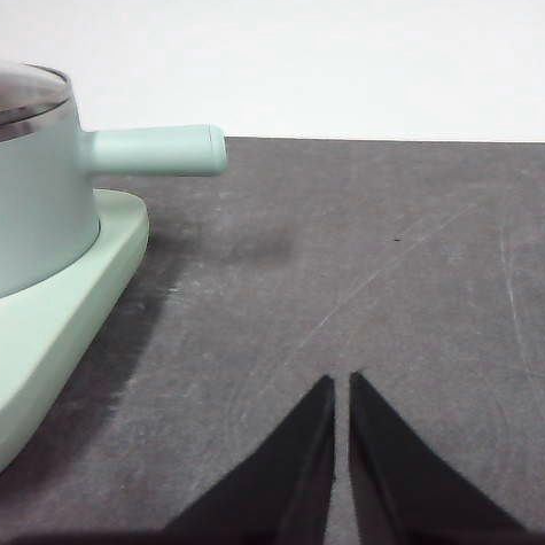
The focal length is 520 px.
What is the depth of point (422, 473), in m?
0.079
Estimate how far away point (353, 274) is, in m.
0.410
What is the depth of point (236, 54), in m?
0.657
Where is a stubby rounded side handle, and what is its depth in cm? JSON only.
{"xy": [173, 149], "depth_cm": 31.0}
